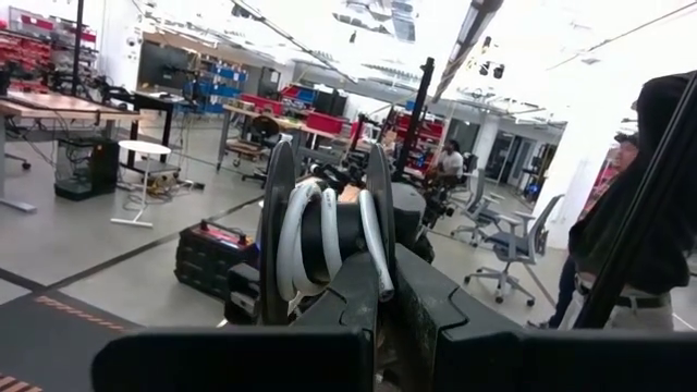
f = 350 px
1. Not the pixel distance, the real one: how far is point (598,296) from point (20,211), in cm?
About 400.4 cm.
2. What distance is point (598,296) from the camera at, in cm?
About 67.5 cm.
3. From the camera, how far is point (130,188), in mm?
About 3983 mm.
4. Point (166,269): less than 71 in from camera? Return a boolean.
False
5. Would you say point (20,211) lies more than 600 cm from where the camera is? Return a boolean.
False
